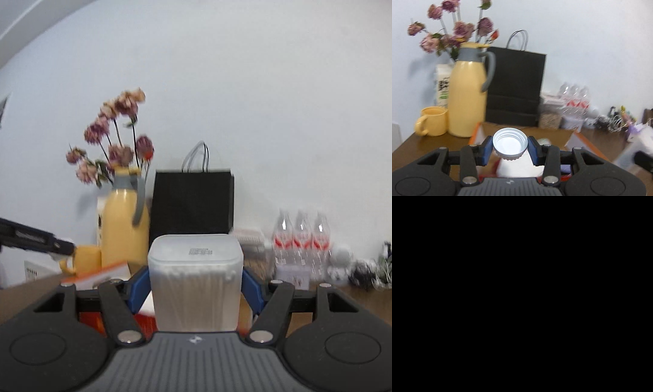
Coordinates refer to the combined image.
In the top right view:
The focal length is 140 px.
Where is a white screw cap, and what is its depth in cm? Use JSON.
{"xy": [510, 143], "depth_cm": 14.1}
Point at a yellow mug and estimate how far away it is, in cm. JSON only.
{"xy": [432, 121], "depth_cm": 39.7}
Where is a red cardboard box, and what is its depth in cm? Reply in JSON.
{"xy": [584, 143], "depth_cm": 37.4}
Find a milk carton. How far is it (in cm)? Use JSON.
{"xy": [442, 86], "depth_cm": 48.2}
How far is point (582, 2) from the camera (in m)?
0.570
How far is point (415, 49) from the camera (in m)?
0.590
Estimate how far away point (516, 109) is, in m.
0.589
